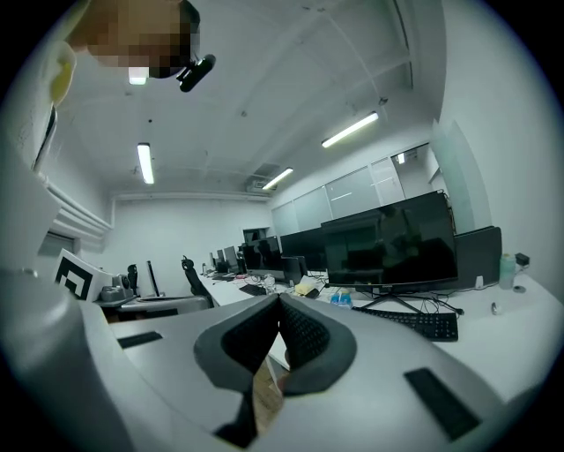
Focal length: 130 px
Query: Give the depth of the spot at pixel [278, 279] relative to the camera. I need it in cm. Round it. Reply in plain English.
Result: From the viewpoint of this photo, the spot at pixel [278, 279] is 108 cm away.
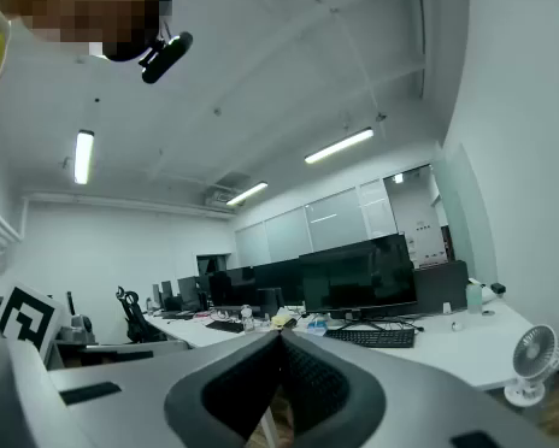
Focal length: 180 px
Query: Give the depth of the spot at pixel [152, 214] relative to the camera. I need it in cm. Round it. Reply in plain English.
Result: From the viewpoint of this photo, the spot at pixel [152, 214] is 367 cm away.
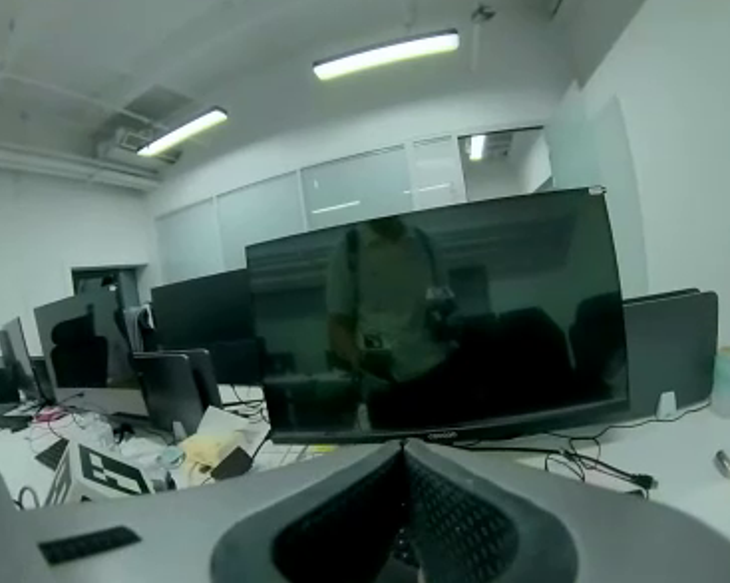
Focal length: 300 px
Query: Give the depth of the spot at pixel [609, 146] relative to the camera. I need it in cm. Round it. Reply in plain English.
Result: From the viewpoint of this photo, the spot at pixel [609, 146] is 165 cm away.
